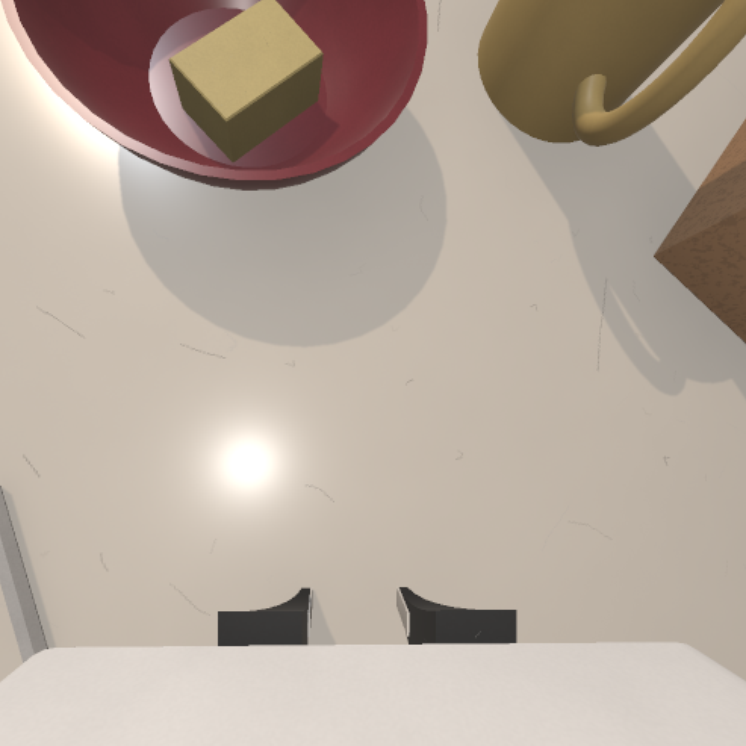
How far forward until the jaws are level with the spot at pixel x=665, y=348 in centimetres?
About 3.3 cm, forward only.
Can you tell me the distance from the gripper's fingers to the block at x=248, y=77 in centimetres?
The fingertips are 18.0 cm from the block at x=248, y=77.
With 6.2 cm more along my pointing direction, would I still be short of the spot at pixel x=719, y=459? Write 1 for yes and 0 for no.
0
